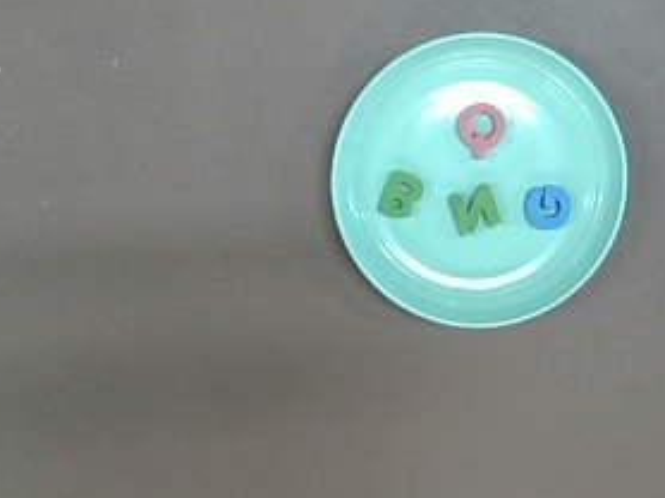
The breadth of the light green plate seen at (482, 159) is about 19.8cm.
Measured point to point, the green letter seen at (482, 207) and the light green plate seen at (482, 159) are 3.3cm apart.
